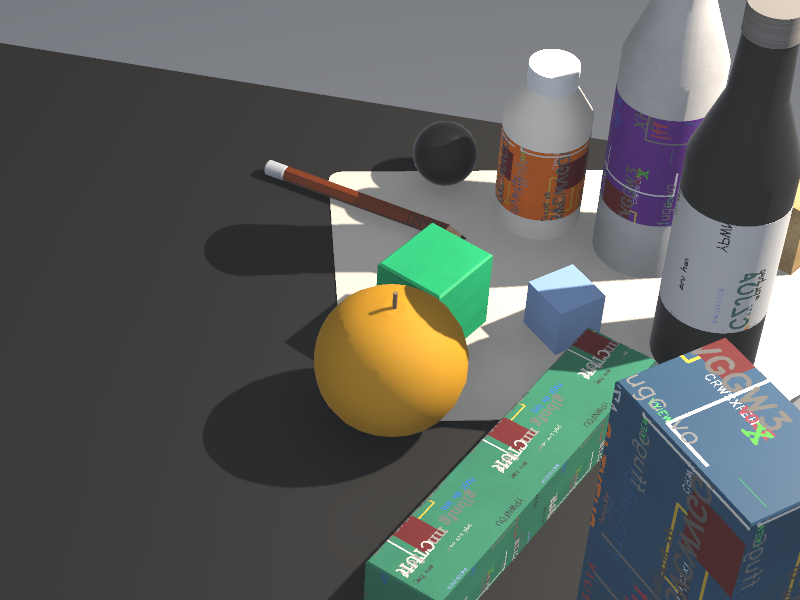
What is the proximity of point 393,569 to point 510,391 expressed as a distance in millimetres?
175

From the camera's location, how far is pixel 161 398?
99.7 cm

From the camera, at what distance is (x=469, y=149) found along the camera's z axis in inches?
44.21

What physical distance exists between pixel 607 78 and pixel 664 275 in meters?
1.719

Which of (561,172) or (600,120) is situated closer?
(561,172)

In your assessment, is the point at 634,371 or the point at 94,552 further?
the point at 634,371

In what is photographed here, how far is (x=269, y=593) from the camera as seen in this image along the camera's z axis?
2.960ft

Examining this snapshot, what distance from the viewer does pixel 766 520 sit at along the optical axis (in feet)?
2.410

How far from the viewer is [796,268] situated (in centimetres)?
110.0

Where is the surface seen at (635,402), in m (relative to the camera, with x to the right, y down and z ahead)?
(0.099, 0.043, 0.779)

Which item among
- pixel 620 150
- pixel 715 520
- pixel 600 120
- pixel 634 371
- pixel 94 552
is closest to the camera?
pixel 715 520

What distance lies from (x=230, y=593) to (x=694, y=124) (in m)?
0.361

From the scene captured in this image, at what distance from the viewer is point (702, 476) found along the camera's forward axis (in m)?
0.751

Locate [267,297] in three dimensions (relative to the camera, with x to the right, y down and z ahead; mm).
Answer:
(-76, -1, 1062)

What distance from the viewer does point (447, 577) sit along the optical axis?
868 mm

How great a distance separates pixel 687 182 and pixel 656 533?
22.9 cm

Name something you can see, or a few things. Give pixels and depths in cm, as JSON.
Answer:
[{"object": "bottle", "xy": [544, 149], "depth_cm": 106.5}, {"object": "ball", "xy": [445, 153], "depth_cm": 111.7}]

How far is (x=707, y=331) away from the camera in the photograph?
3.273 ft
